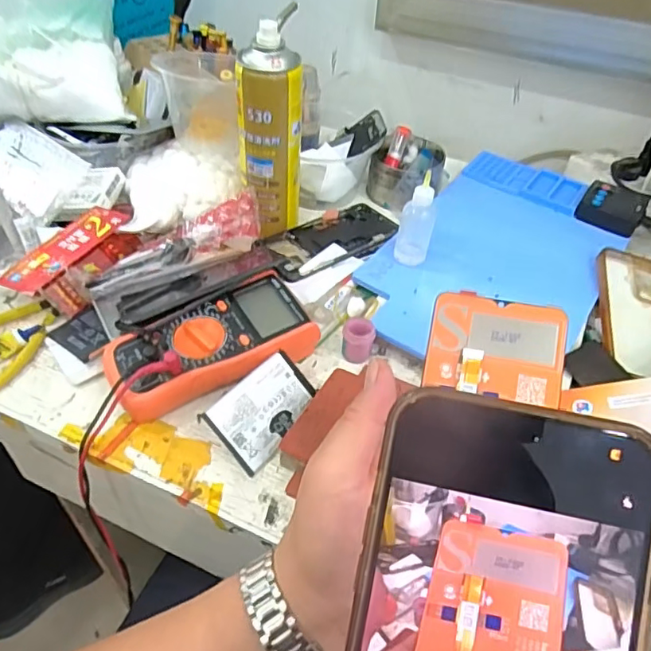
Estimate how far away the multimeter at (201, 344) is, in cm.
50.3
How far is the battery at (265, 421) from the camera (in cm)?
46.7
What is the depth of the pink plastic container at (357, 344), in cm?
52.8
